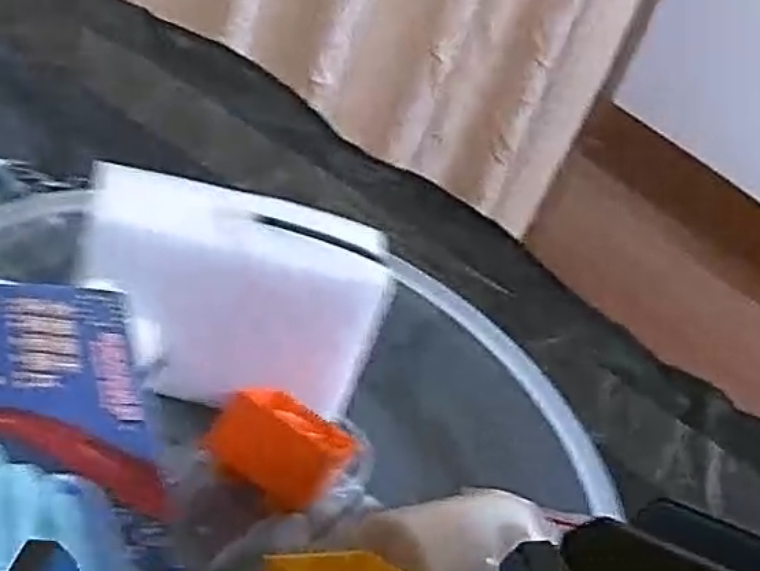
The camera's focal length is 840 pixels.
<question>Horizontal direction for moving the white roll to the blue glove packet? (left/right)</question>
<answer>left</answer>
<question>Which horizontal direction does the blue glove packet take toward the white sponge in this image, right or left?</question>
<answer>right</answer>
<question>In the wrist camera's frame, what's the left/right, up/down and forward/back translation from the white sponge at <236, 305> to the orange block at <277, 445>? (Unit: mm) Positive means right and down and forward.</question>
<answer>+11, +37, -18</answer>
